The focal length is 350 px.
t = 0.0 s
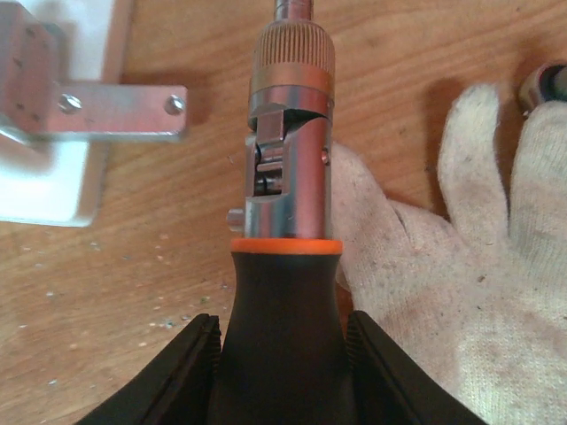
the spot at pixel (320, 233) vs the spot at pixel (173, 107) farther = spot at pixel (173, 107)
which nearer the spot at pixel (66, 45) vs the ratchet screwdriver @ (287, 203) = ratchet screwdriver @ (287, 203)
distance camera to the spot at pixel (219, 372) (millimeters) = 63
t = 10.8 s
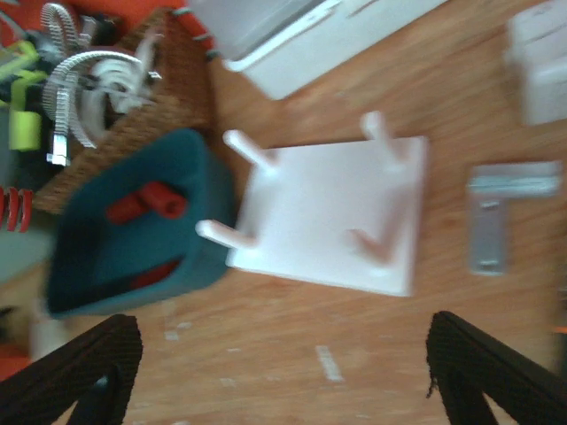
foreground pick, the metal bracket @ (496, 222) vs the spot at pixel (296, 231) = metal bracket @ (496, 222)
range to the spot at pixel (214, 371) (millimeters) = 302
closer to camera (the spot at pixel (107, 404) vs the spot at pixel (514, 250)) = spot at pixel (107, 404)
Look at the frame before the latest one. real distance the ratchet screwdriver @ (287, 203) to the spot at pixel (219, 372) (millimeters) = 35
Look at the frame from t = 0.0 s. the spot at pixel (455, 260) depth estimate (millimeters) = 133
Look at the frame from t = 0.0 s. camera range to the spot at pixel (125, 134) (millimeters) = 131
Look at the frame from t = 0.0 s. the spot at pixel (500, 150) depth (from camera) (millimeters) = 158
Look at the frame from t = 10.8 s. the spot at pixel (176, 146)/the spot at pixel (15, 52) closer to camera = spot at pixel (176, 146)
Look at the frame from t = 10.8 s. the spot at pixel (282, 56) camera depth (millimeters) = 322
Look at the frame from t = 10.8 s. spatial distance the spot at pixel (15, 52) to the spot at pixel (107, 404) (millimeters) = 511
